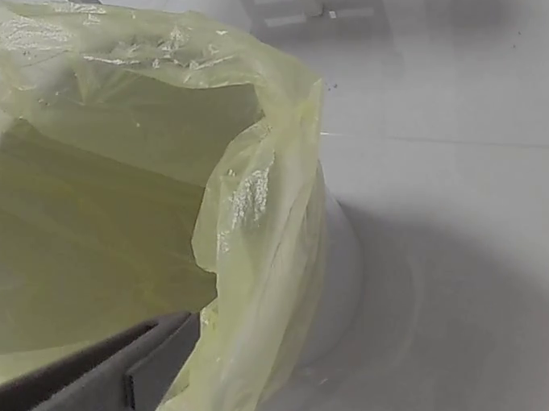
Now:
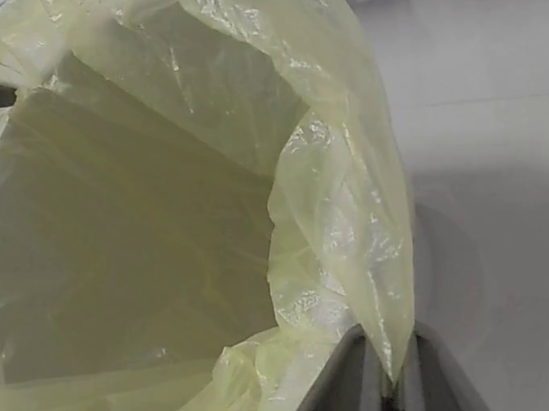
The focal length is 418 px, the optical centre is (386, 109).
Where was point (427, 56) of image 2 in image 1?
[390, 94]
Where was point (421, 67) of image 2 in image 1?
[383, 102]
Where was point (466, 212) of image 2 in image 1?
[402, 238]
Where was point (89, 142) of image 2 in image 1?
[87, 140]
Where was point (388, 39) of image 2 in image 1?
[358, 72]
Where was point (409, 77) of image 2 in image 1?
[370, 110]
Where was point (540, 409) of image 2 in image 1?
out of view
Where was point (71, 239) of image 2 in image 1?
[61, 220]
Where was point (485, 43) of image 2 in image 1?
[443, 90]
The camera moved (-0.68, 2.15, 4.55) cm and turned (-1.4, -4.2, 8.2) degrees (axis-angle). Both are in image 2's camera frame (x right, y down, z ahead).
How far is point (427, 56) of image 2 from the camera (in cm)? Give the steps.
Match in image 1: (390, 94)
Lens distortion: small
With the camera's turn undone = (390, 94) rotated by (1.4, 4.2, -8.2) degrees = (418, 81)
Shift in y = 81 - 56 = 25 px
Pixels from centre = 81 - 109 = -28 px
Depth = (focal length * move down - pixels from centre * move ahead) / shift = (418 * 2.15 - (-28) * 4.55) / 25 = (898.7 - (-127.4)) / 25 = 1026.1 / 25 = 41.0 cm
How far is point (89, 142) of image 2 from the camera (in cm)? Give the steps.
Match in image 1: (87, 140)
Lens distortion: too large to triangulate
Estimated depth ~ 19.4 cm
